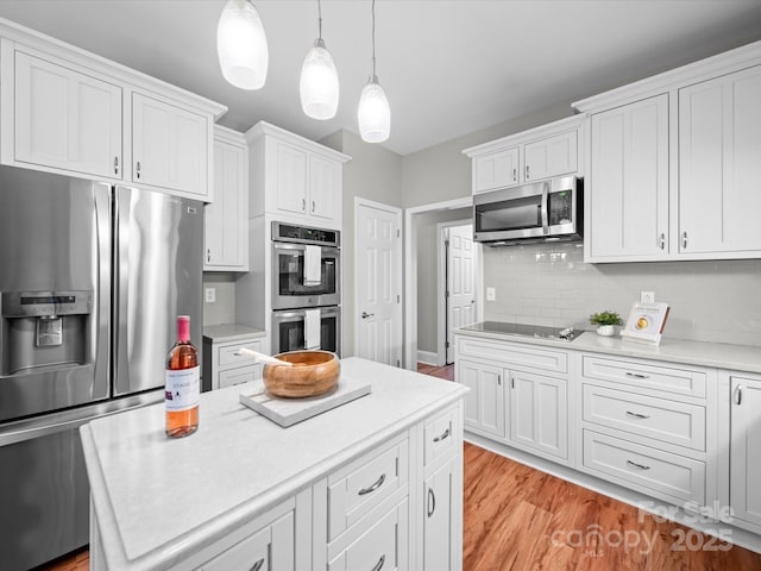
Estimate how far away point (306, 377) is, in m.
1.041
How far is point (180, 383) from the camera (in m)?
0.896
